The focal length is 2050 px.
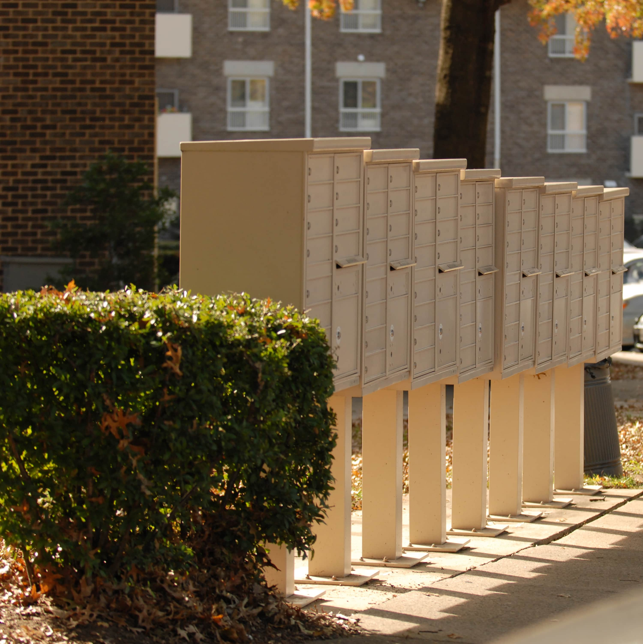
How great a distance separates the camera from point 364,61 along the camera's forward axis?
207ft

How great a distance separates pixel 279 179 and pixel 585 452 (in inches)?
332

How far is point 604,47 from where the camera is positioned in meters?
65.8

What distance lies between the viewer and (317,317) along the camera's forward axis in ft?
32.3

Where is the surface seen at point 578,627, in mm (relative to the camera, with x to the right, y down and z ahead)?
(426, 507, 3393)

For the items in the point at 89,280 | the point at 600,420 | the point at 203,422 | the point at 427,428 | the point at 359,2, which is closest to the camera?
the point at 203,422

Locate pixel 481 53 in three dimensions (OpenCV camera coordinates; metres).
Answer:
(1.82, -3.04, 23.27)

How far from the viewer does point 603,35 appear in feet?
217

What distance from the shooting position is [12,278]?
24078 mm

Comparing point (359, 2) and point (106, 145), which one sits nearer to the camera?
point (106, 145)

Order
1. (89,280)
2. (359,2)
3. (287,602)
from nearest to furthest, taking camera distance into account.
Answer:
(287,602) → (89,280) → (359,2)

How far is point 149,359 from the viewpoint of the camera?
8.21 m

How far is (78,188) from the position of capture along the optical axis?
23266mm

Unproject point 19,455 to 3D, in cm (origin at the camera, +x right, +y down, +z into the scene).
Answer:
(-123, 54, 836)

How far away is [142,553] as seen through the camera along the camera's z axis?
27.7 ft

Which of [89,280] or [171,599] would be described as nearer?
[171,599]

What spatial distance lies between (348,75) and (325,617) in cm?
5420

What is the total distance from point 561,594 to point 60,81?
14.7m

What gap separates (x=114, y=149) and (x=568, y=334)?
382 inches

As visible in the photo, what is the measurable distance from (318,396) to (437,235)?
10.5 ft

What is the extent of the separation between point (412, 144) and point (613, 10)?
1117 inches

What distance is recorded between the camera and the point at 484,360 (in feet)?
44.8

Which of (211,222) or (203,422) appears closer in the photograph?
(203,422)
